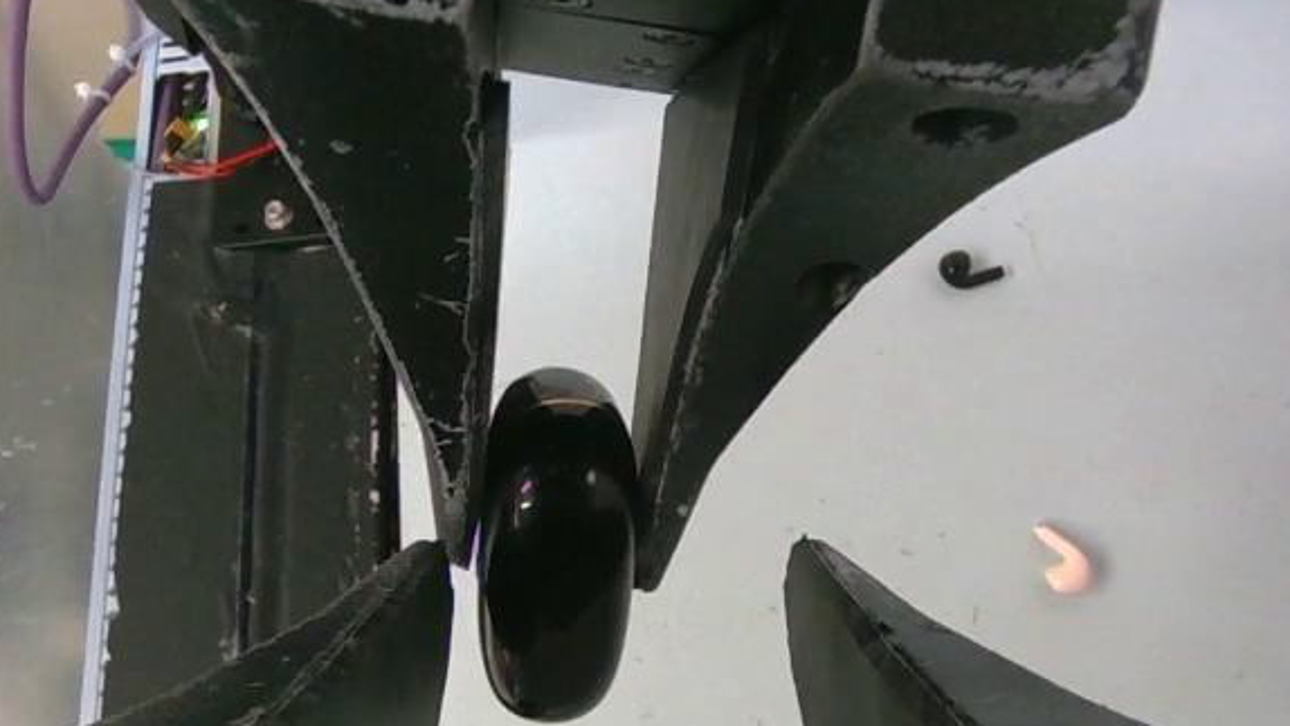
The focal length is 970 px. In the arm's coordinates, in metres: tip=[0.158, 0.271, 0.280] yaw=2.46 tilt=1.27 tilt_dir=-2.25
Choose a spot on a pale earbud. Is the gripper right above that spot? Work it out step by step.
Pale earbud: at (1066, 560)
Where the gripper would land: (618, 560)
Offset right in the image ≈ 0.181 m
Offset up in the image ≈ 0.066 m
Image right, in the arm's axes = (cos(yaw), sin(yaw)) = (cos(2.46), sin(2.46)) = (-0.777, 0.630)
Image up, in the arm's axes = (-sin(yaw), cos(yaw)) = (-0.630, -0.777)
Move = offset right * image right + offset up * image up = 0.181 * (-0.777, 0.630) + 0.066 * (-0.630, -0.777) = (-0.182, 0.063) m
Target = tip + move = (0.158, 0.271) + (-0.182, 0.063) = (-0.024, 0.334) m
Length of the move = sqrt((-0.182)^2 + 0.063^2) = 0.193 m
Lined up (within 0.02 m)? 0.193 >= 0.02, so no
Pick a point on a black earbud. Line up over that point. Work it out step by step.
Black earbud: at (969, 266)
Where the gripper would land: (618, 560)
Offset right in the image ≈ 0.159 m
Offset up in the image ≈ 0.207 m
Image right, in the arm's axes = (cos(yaw), sin(yaw)) = (cos(2.46), sin(2.46)) = (-0.777, 0.630)
Image up, in the arm's axes = (-sin(yaw), cos(yaw)) = (-0.630, -0.777)
Move = offset right * image right + offset up * image up = 0.159 * (-0.777, 0.630) + 0.207 * (-0.630, -0.777) = (-0.254, -0.061) m
Target = tip + move = (0.158, 0.271) + (-0.254, -0.061) = (-0.096, 0.210) m
Length of the move = sqrt((-0.254)^2 + (-0.061)^2) = 0.261 m
Lined up already (within 0.02 m)? 0.261 >= 0.02, so no
